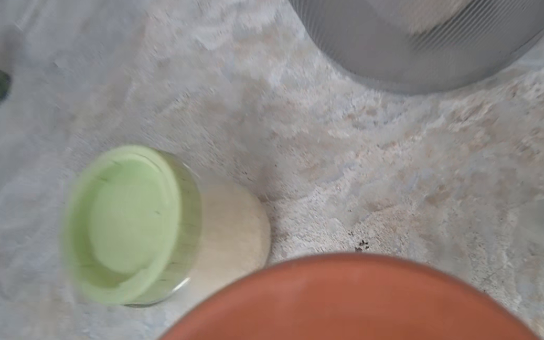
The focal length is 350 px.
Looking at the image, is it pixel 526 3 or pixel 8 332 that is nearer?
pixel 526 3

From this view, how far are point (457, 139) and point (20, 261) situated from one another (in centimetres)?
42.0

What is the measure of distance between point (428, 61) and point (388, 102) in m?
0.04

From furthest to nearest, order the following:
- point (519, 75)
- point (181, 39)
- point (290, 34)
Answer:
point (181, 39), point (290, 34), point (519, 75)

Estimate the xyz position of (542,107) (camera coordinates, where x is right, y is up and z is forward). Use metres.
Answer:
(0.188, 0.041, 0.216)

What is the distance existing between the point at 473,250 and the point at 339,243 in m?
0.10

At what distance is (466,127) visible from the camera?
236 mm

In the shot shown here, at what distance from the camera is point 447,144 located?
239 mm

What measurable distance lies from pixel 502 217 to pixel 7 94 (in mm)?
518

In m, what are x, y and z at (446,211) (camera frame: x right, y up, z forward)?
(0.124, -0.028, 0.229)

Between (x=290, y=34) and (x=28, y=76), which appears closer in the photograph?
(x=290, y=34)

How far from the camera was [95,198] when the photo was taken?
0.23 m

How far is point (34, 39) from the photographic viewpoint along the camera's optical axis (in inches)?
18.61

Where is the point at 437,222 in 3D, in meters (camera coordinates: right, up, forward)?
(0.117, -0.035, 0.230)

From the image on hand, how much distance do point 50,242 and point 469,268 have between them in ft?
1.25

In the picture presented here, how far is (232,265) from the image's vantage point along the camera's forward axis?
0.769 feet

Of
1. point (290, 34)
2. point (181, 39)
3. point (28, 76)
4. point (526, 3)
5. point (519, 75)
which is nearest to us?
point (526, 3)

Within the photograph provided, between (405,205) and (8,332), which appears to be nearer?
(405,205)

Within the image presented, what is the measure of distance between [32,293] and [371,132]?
13.69 inches

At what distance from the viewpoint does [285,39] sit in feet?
1.06

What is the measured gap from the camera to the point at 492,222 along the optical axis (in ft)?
0.70

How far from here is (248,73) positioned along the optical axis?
333 millimetres

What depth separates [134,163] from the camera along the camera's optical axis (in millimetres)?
213
